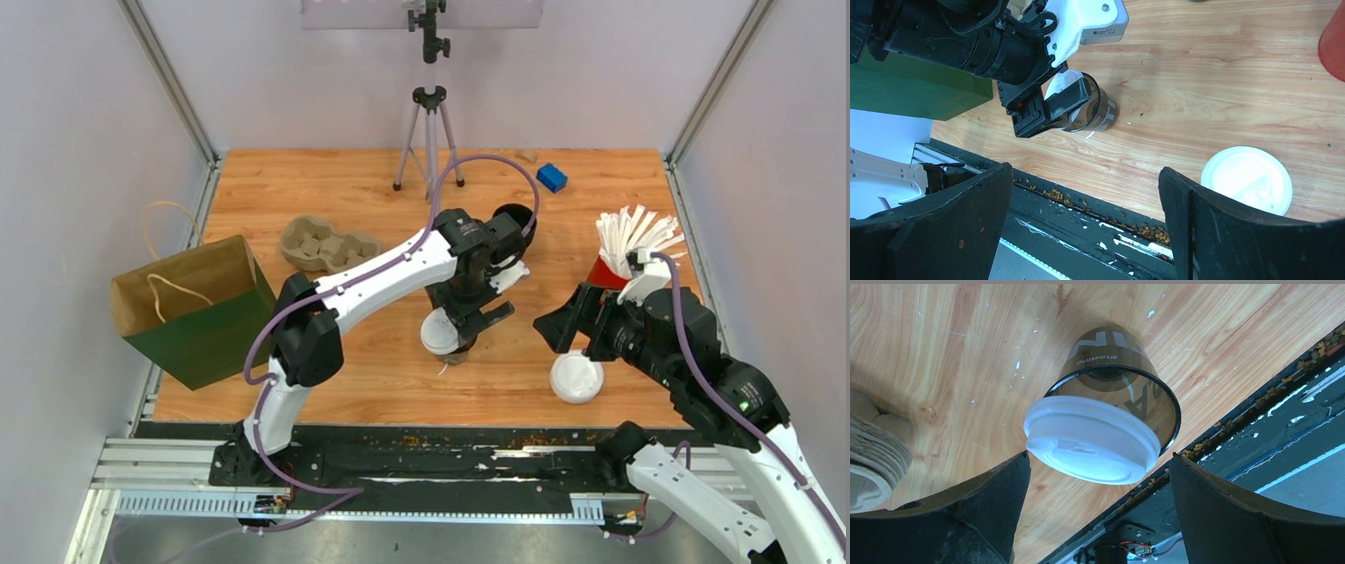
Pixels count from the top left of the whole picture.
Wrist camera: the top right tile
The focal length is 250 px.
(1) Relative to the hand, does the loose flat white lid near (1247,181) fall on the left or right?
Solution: right
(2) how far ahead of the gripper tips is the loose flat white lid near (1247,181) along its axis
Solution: about 0.066 m
